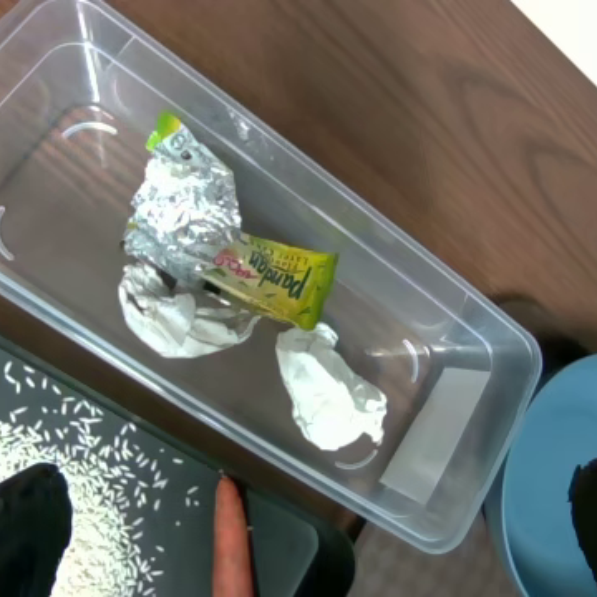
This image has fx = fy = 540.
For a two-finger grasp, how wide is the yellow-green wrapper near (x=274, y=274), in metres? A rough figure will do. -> 0.07 metres.
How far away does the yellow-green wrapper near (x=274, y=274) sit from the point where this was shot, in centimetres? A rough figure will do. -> 32 centimetres.
